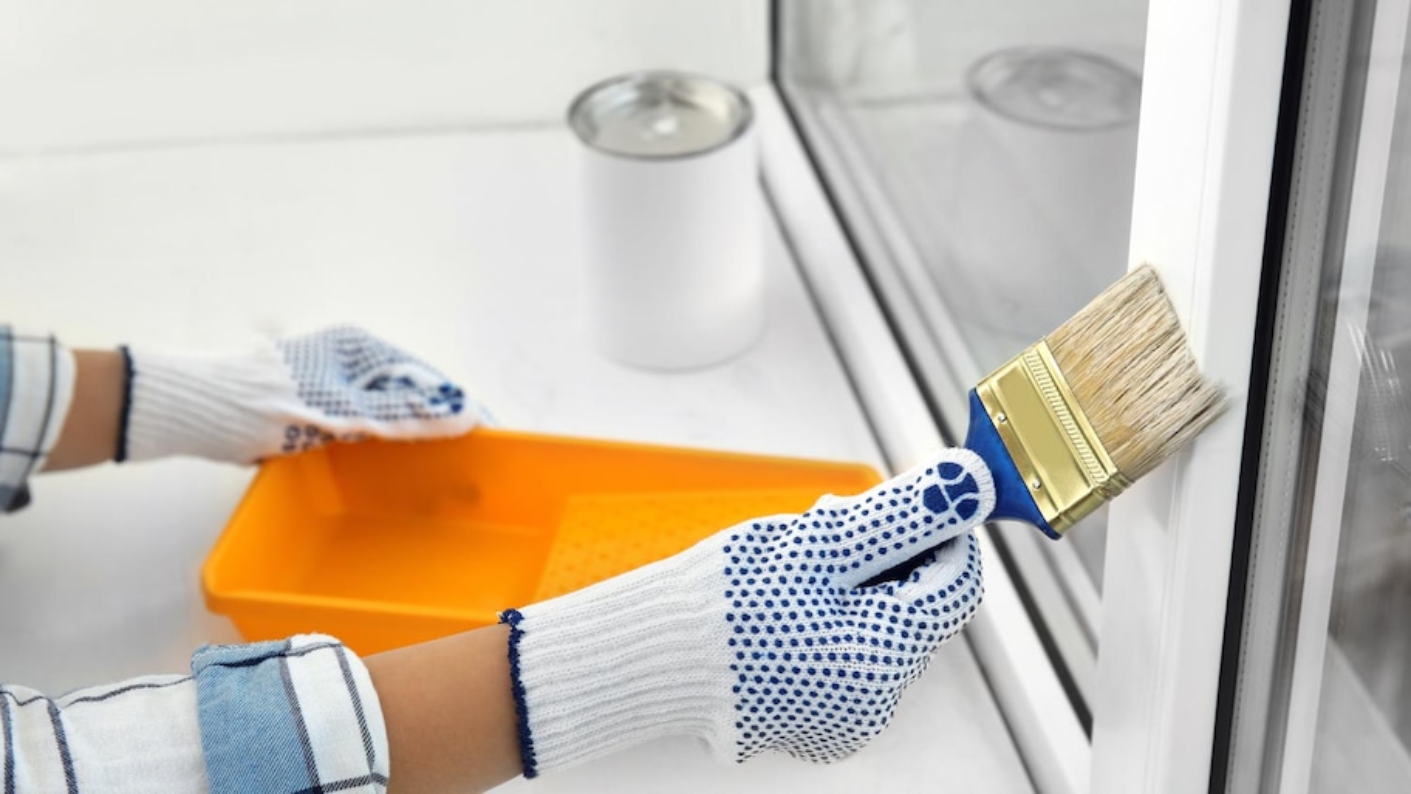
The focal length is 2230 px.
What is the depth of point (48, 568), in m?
1.074
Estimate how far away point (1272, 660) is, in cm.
83.1
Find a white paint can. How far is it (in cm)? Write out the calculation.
Position in the image: (670, 220)
Edges: (655, 71), (686, 366)
Apparent span = sqrt((686 - 655)^2 + (366 - 71)^2) = 297 px
Actual span ≈ 15.6 cm
Depth = focal length * actual span / apparent span = 2230 * 15.6 / 297 = 117.1 cm
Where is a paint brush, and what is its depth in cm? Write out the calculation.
Position in the image: (1089, 407)
Edges: (990, 516), (1179, 321)
Apparent span = sqrt((1179 - 990)^2 + (516 - 321)^2) = 272 px
Actual span ≈ 10.0 cm
Depth = focal length * actual span / apparent span = 2230 * 10.0 / 272 = 82.0 cm
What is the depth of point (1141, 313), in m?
0.809
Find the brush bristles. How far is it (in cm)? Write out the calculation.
Position in the image: (1134, 373)
Edges: (1106, 290), (1165, 458)
Apparent span = sqrt((1165 - 1106)^2 + (458 - 290)^2) = 178 px
Actual span ≈ 6.5 cm
Depth = focal length * actual span / apparent span = 2230 * 6.5 / 178 = 81.4 cm
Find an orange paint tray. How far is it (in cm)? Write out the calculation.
Position in the image: (475, 527)
Edges: (201, 573), (874, 471)
Apparent span = sqrt((874 - 201)^2 + (573 - 471)^2) = 681 px
Actual span ≈ 32.7 cm
Depth = focal length * actual span / apparent span = 2230 * 32.7 / 681 = 107.1 cm
